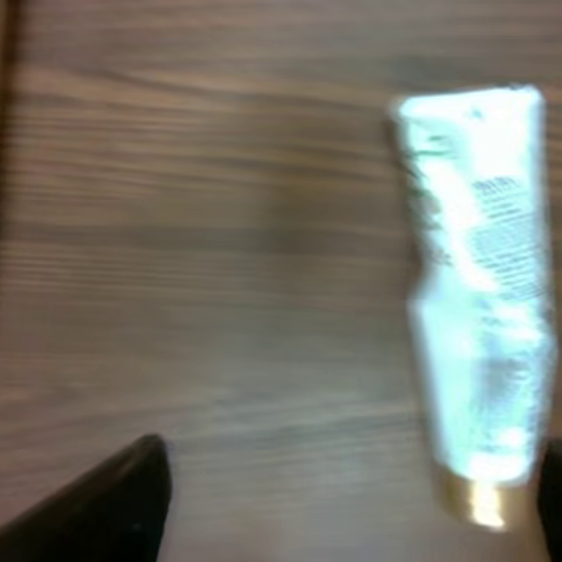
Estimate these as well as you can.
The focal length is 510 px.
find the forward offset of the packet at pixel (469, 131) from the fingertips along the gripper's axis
About 170 mm, forward only.
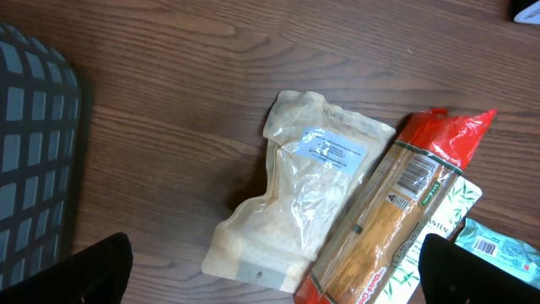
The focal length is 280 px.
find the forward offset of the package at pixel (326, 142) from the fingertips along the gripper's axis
About 189 mm, forward only.
